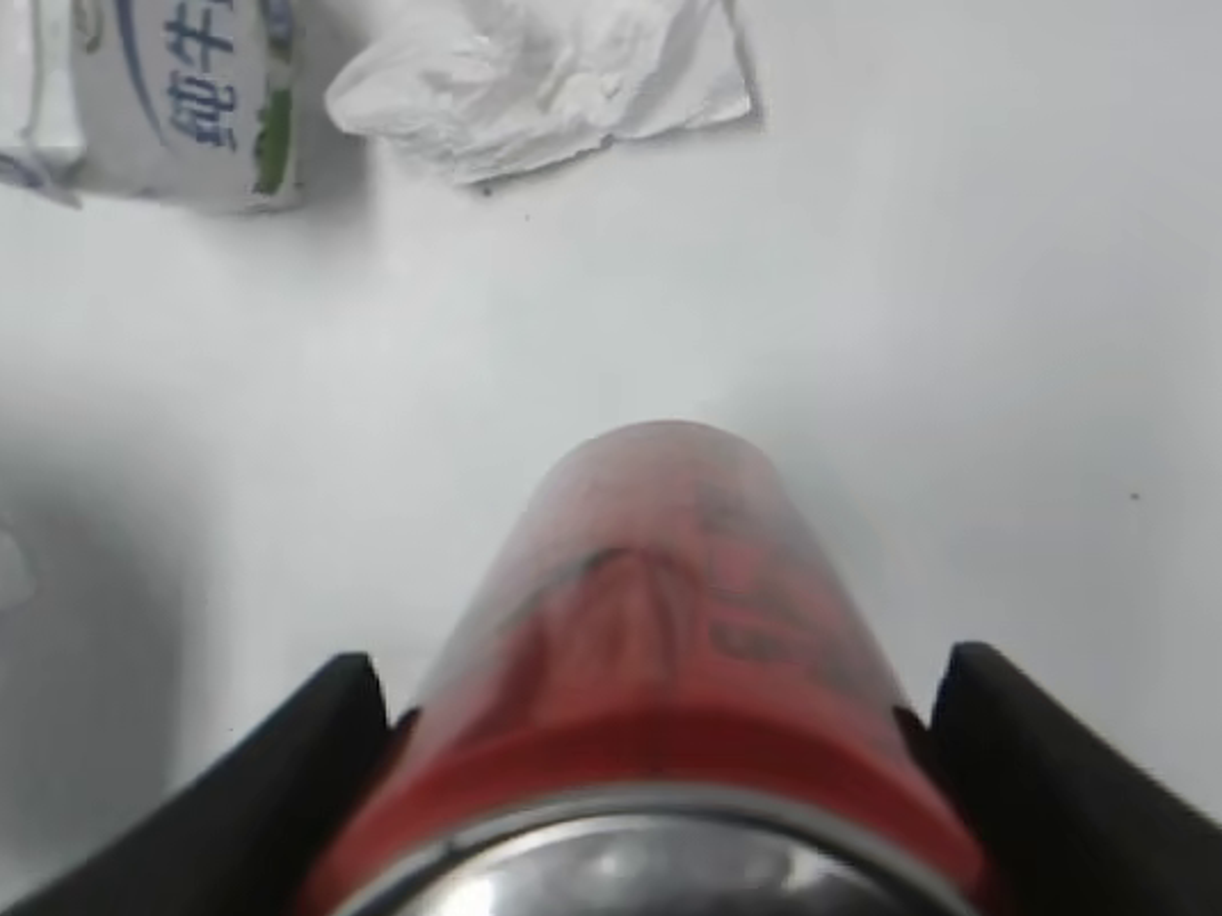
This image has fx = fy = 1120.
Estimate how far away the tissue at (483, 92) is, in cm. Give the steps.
True span: about 10.4 cm
Edge pixels: (330, 92), (748, 92)
Apparent span = 748 - 330 = 418 px
Distance from the camera = focal length * true span / apparent span = 1120 * 10.4 / 418 = 27.9 cm
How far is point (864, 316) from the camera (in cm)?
31.5
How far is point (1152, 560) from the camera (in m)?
0.328
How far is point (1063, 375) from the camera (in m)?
0.318
